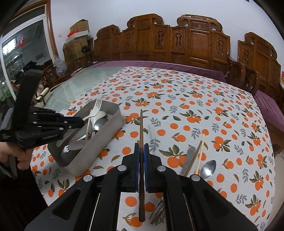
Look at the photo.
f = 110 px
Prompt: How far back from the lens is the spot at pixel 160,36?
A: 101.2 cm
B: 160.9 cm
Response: A: 101.2 cm

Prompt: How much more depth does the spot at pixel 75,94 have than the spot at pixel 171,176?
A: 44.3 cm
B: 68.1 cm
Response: A: 44.3 cm

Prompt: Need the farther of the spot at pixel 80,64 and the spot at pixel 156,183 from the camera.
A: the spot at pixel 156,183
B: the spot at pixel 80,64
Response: B: the spot at pixel 80,64

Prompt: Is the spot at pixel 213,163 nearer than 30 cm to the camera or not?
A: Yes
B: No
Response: A: Yes

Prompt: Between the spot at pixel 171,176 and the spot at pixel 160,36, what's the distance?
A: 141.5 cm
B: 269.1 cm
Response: A: 141.5 cm

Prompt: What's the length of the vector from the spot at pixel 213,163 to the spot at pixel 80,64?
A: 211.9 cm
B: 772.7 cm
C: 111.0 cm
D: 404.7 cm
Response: A: 211.9 cm

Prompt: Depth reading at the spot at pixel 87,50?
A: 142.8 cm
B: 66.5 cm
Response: A: 142.8 cm

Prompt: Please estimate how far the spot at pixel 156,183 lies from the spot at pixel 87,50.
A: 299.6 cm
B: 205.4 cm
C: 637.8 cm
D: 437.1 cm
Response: B: 205.4 cm

